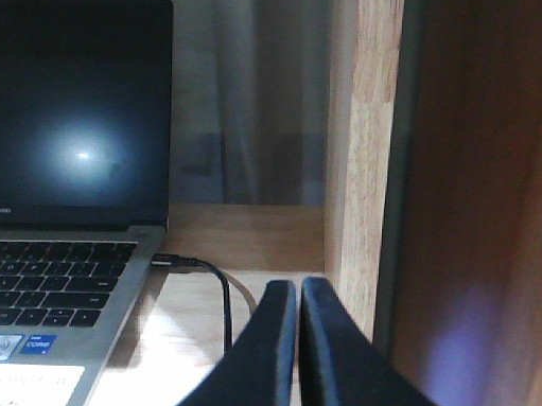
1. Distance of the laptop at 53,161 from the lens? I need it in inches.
Roughly 20 in
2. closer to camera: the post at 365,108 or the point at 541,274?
The post at 365,108
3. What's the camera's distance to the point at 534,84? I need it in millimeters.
Roughly 368 mm
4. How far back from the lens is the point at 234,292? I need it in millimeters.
Roughly 434 mm
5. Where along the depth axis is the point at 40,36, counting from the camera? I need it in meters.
Roughly 0.49 m
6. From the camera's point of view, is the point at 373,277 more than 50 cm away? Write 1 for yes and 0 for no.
0
